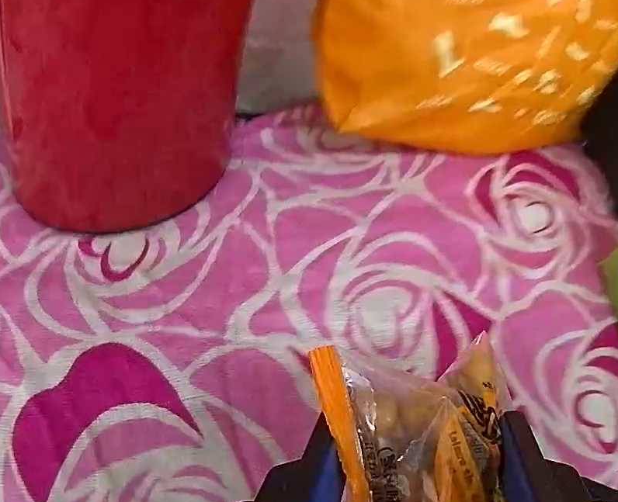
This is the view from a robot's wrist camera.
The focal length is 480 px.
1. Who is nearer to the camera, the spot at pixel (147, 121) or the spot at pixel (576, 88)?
Looks like the spot at pixel (147, 121).
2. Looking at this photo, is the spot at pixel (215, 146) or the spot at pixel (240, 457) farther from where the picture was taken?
I'd go with the spot at pixel (215, 146).
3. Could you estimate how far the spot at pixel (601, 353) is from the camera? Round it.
The camera is 24 cm from the spot at pixel (601, 353).
